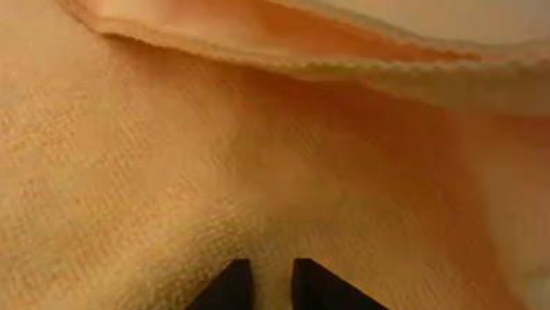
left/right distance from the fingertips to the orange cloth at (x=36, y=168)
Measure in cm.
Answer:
Left: 5.7 cm
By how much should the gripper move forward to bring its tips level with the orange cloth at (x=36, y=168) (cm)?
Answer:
Roughly 1.1 cm
